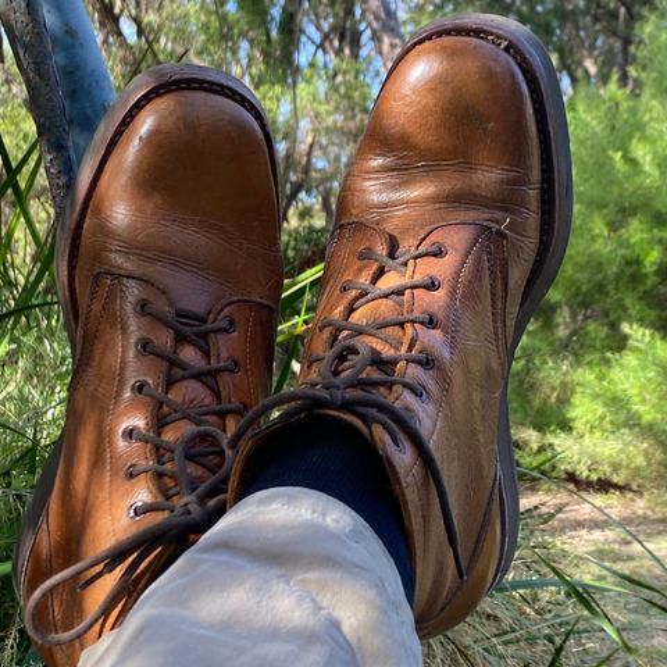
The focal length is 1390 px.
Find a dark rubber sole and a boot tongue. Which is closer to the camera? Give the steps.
Dark rubber sole: at (549, 210), depth ≈ 68.5 cm
Boot tongue: at (182, 424), depth ≈ 61.7 cm
Depths: 61.7 < 68.5
Closer to the camera: boot tongue
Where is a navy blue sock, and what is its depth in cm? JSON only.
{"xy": [339, 480], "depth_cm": 53.3}
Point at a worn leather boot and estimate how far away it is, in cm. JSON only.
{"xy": [442, 295], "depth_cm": 64.4}
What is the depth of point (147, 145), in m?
0.67
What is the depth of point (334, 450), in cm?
55.2
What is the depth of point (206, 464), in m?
0.60
